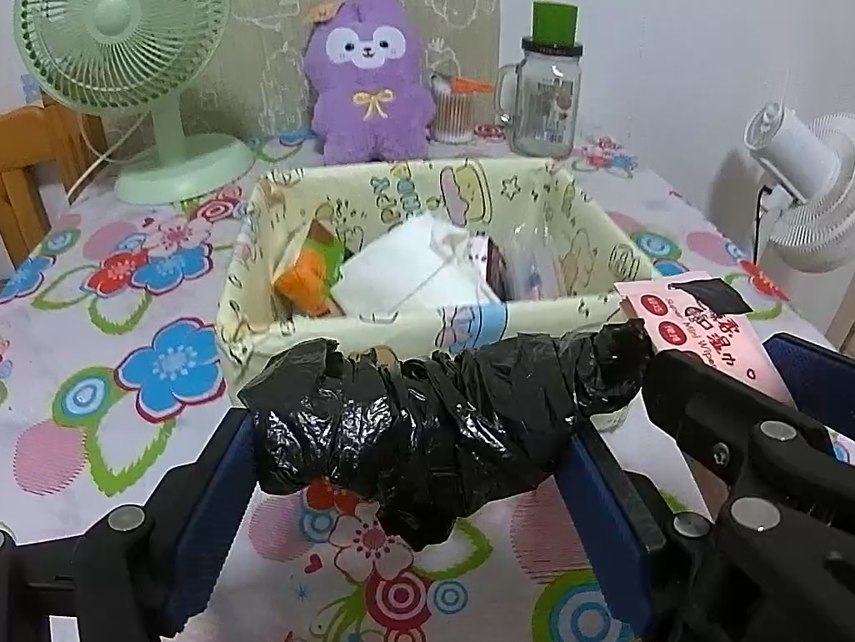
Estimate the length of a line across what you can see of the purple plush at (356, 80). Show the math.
Real size ≈ 12.3 cm
Endpoints: (313, 87), (421, 72)
Size in pixels = sqrt((421 - 313)^2 + (87 - 72)^2) = 109 px
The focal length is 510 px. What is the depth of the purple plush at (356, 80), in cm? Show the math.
Depth = focal length * real size / size in pixels = 510 * 12.3 / 109 = 57.6 cm
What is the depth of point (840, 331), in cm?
101.6
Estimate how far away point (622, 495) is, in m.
0.08
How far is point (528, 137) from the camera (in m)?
0.58
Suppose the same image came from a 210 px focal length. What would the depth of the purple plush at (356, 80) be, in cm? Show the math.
Depth = focal length * real size / size in pixels = 210 * 12.3 / 109 = 23.7 cm
